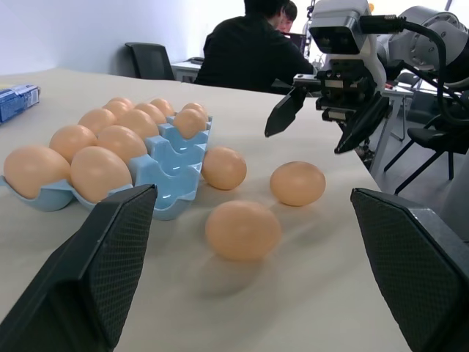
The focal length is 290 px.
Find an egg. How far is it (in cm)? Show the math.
Pixel: (31, 166)
Opposite edges: (25, 146), (44, 185)
Apparent size = √((44 − 25)² + (185 − 146)²) = 43 px
True size ≈ 3.3 cm
Distance = focal length × true size ÷ apparent size = 290 × 3.3 ÷ 43 = 22.3 cm
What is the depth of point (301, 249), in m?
0.21
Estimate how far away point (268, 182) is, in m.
0.30
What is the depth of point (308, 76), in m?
0.32
